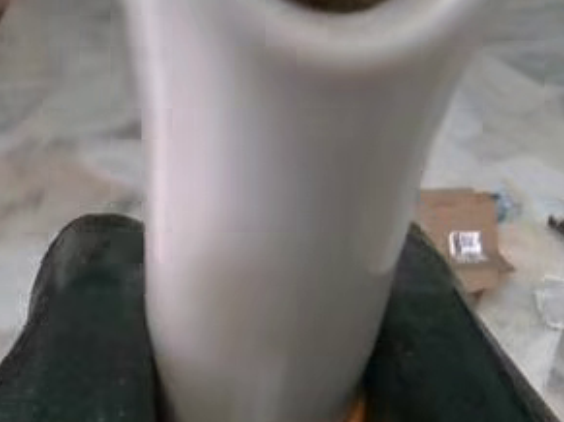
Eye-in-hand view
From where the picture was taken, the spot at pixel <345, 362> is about 0.068 m away.
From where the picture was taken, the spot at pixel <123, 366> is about 0.064 m away.
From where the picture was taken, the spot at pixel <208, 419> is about 0.067 m away.
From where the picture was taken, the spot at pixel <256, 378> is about 0.065 m away.
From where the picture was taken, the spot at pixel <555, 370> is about 1.145 m away.
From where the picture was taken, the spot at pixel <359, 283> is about 0.064 m away.
